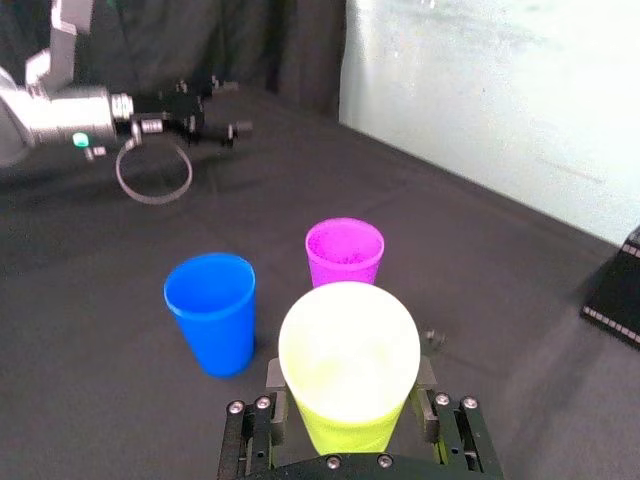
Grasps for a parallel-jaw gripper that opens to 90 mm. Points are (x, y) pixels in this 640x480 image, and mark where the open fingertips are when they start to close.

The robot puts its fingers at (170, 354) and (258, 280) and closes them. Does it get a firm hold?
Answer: Yes

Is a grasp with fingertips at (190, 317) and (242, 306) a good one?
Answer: No

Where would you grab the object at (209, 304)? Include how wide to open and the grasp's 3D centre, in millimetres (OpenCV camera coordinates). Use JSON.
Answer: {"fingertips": [[158, 326], [270, 298]], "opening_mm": 84, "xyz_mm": [-81, 49, 296]}

